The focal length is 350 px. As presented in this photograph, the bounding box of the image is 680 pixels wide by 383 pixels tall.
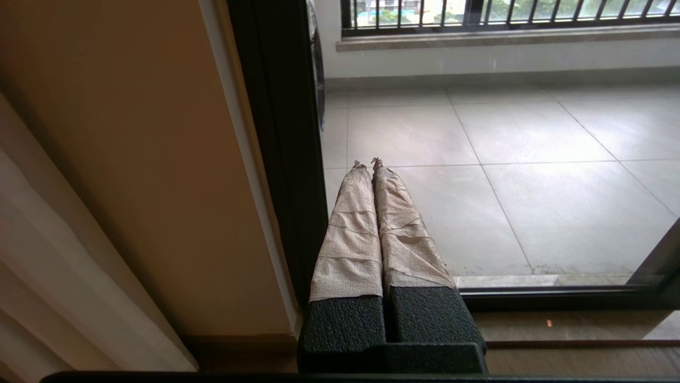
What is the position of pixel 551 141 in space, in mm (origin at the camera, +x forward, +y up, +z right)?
(1533, 245, 940)

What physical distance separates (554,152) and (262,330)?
138.0cm

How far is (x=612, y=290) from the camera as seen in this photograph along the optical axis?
36.00 inches

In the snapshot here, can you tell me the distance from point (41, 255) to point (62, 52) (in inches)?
8.78

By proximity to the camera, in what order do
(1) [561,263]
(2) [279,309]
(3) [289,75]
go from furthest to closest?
(1) [561,263] > (2) [279,309] > (3) [289,75]

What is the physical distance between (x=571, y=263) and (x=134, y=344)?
1200 millimetres

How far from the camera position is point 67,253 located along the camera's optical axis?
410 mm

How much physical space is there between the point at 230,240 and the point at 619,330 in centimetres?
101.3

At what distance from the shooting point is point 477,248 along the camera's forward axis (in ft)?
3.75

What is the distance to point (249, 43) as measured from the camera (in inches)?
17.36

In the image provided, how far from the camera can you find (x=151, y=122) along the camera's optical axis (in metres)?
0.42

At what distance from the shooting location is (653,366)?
0.84 meters

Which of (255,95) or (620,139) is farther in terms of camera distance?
(620,139)

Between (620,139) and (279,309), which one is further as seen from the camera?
(620,139)

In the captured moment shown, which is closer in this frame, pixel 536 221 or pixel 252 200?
pixel 252 200

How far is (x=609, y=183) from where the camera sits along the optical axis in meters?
1.33

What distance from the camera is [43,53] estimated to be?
34.8cm

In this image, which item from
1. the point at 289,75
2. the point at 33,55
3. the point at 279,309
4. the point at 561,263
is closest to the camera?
the point at 33,55

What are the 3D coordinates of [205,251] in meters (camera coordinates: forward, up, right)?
(0.598, -0.097, -0.237)

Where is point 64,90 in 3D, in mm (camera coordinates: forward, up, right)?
(375, 117, -307)

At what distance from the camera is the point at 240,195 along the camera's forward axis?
52.1 centimetres

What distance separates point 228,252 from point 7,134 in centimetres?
34.0

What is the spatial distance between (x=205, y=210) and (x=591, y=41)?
2.30 m
